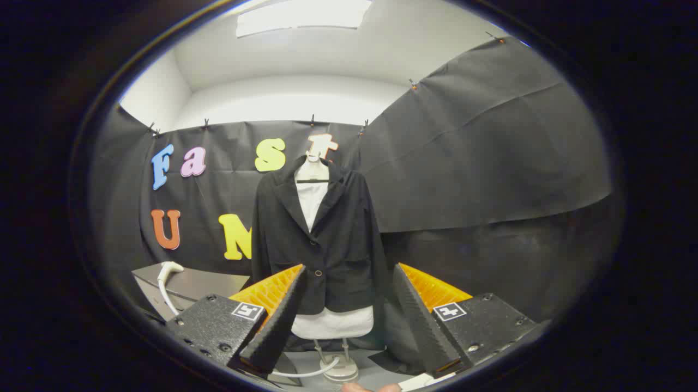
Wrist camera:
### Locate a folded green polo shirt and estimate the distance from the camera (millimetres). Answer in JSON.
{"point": null, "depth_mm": null}

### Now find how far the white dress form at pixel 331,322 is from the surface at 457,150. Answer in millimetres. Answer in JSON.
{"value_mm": 818}

